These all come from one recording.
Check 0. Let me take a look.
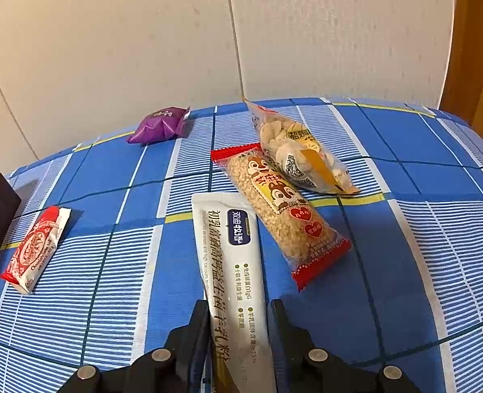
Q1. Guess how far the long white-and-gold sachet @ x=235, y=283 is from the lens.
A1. 0.122 metres

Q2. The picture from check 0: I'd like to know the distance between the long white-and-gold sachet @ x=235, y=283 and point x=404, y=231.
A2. 0.128 metres

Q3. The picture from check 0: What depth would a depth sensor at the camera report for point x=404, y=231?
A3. 0.152 metres

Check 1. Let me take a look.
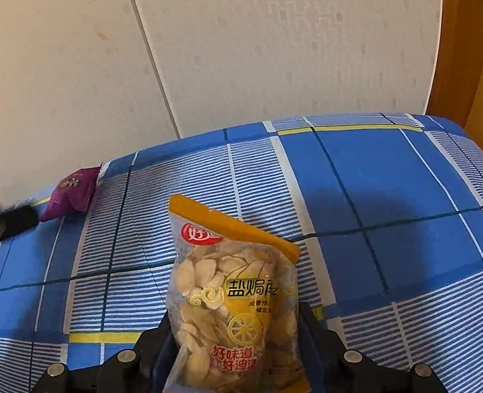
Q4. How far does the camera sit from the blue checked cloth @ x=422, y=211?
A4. 0.158 metres

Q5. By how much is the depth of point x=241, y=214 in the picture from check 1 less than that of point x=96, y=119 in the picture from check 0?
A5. 0.176 metres

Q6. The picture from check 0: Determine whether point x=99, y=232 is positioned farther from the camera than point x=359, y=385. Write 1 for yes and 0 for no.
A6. 1

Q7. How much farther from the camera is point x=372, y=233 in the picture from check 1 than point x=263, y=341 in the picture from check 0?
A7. 0.048 metres

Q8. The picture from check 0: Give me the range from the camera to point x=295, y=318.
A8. 0.121 metres

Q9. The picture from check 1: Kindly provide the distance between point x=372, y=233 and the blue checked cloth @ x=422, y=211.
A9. 0.056 metres

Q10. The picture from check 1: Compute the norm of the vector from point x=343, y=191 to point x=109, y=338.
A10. 0.192 metres

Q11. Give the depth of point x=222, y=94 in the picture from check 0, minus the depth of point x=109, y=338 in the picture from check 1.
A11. 0.232 metres

